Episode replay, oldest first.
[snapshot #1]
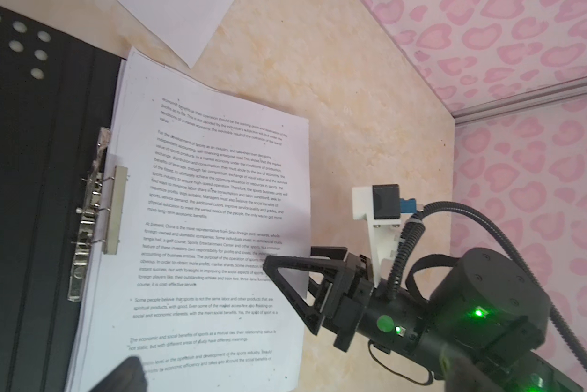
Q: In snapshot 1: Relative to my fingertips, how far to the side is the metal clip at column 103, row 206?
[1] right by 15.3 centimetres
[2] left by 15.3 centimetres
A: [2] left by 15.3 centimetres
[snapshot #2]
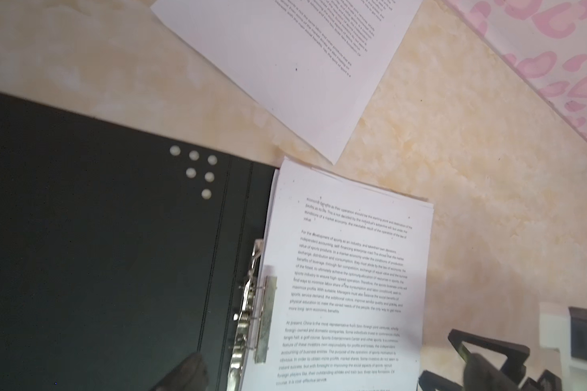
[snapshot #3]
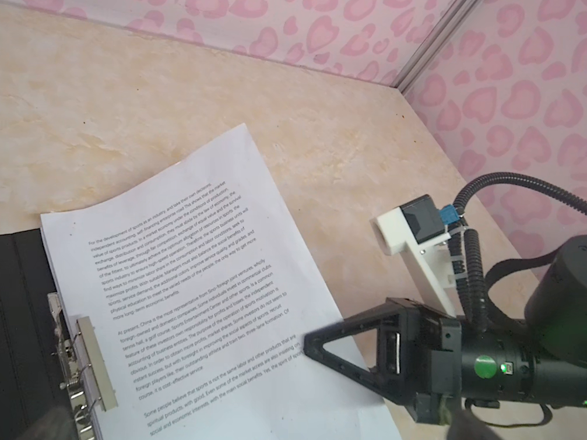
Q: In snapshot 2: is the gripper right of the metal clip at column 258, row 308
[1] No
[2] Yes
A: [2] Yes
